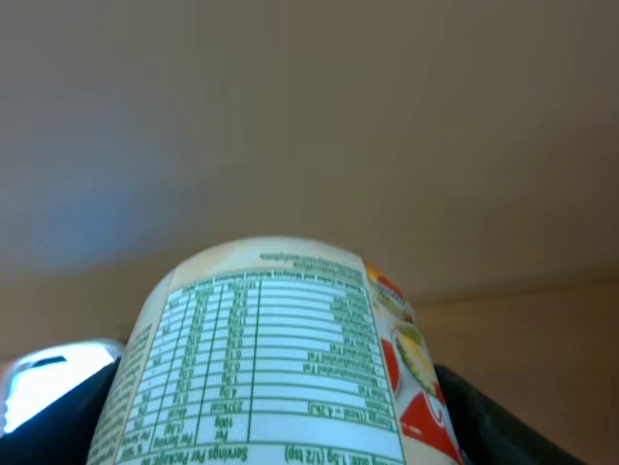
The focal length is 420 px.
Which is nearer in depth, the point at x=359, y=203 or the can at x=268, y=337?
can at x=268, y=337

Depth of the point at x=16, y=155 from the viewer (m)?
0.229

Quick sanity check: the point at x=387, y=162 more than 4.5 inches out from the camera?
yep

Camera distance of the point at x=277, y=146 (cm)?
24.5

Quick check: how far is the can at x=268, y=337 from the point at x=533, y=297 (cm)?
37.4

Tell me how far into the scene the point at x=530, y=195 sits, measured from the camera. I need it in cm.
30.1

